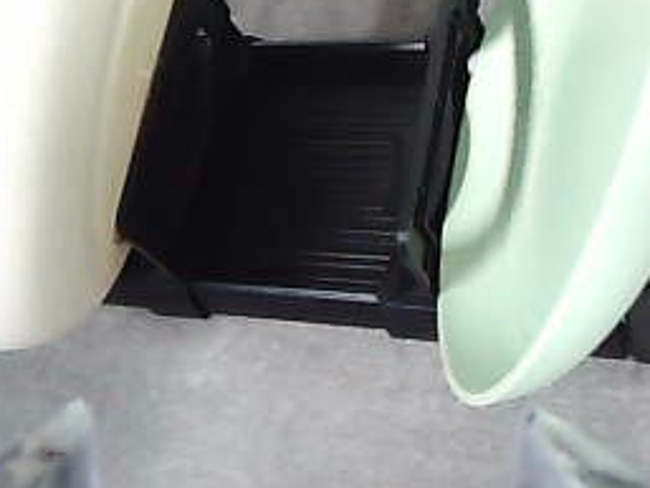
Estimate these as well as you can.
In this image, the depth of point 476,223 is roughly 40.2 cm.
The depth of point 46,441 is 12.1 cm.
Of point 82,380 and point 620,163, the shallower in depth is point 620,163.
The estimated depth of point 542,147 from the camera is 38.9 cm.
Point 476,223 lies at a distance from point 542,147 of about 3.5 cm.
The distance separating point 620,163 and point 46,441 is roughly 15.0 cm.
